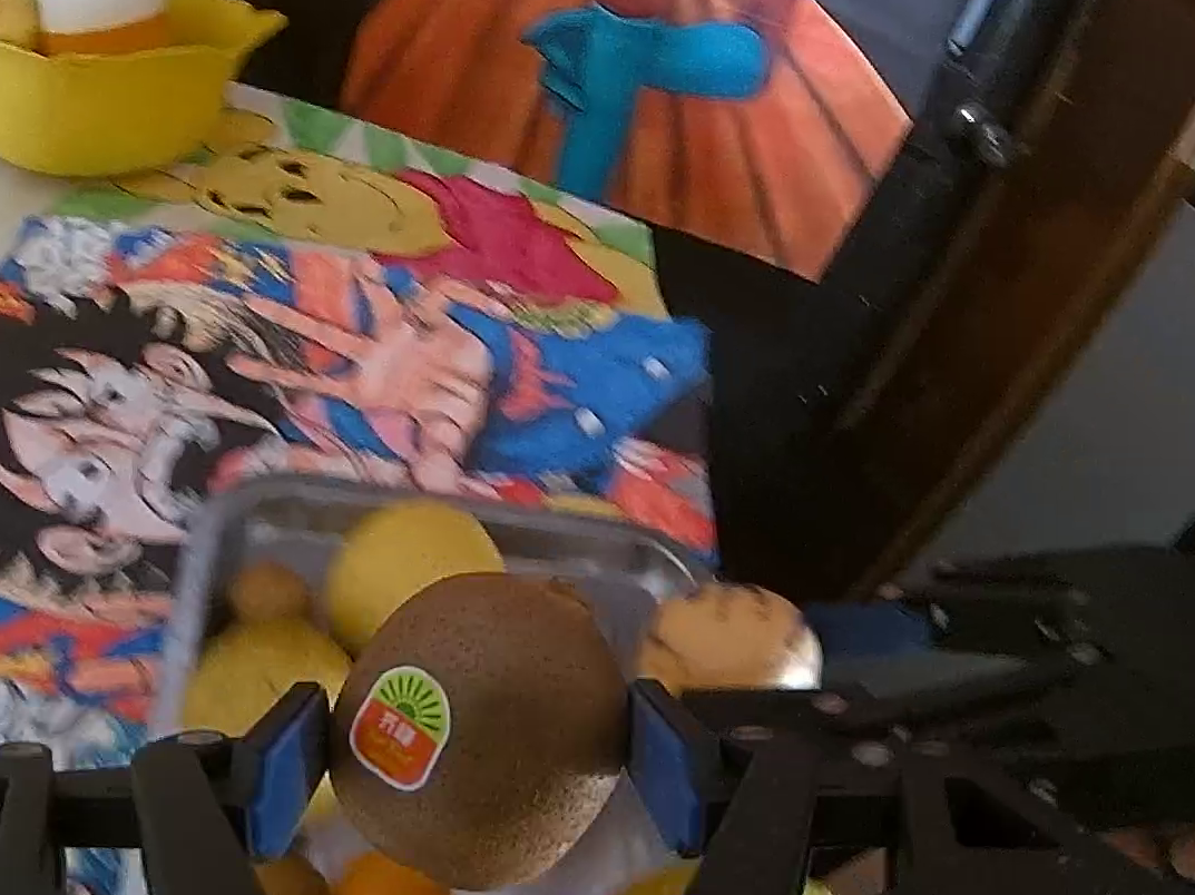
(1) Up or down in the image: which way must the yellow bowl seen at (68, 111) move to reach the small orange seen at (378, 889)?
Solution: Down.
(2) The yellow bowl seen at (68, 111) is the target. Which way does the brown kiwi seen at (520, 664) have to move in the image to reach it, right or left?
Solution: Left.
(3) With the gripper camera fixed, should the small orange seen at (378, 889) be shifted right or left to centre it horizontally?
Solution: Right.
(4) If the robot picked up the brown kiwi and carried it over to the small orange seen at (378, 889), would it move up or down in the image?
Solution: Down.
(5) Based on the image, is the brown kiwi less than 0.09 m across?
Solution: Yes.
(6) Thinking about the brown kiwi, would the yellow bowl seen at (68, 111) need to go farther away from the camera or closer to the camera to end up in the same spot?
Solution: Closer.
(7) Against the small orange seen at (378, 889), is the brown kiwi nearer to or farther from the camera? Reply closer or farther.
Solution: Closer.
